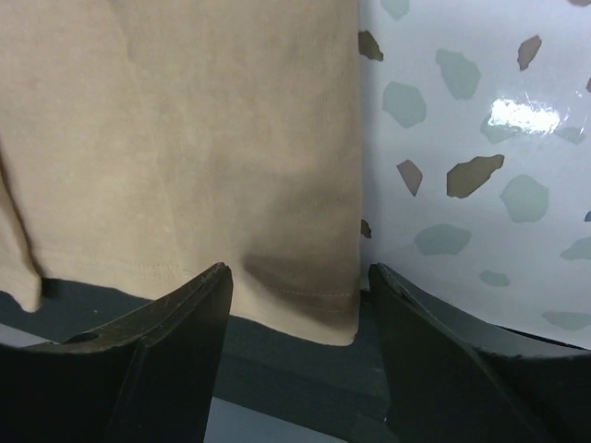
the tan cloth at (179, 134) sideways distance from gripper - left: 47 millimetres
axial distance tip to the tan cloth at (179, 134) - 37 millimetres
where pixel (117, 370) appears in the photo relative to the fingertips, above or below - below
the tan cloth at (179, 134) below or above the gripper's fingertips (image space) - above
